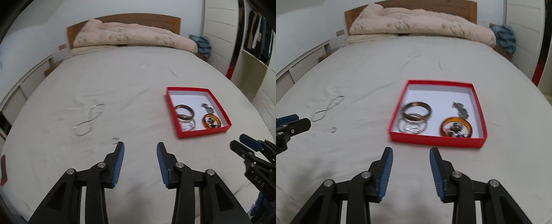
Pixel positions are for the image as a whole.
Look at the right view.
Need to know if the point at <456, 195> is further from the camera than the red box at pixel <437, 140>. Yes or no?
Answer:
no
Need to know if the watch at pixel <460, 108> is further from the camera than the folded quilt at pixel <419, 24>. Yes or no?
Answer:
no
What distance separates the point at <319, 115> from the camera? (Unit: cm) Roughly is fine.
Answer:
36 centimetres
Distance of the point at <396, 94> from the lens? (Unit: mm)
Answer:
410 millimetres
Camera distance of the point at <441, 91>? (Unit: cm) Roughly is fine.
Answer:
40 centimetres
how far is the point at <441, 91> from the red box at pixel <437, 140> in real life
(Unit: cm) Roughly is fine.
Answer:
20 centimetres
